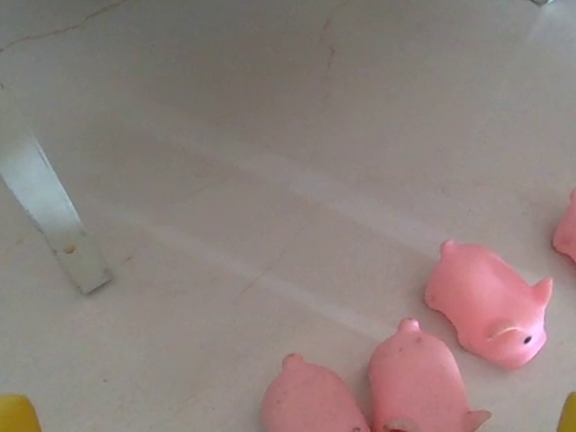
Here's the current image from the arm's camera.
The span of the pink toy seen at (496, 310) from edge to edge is 1.6 in.
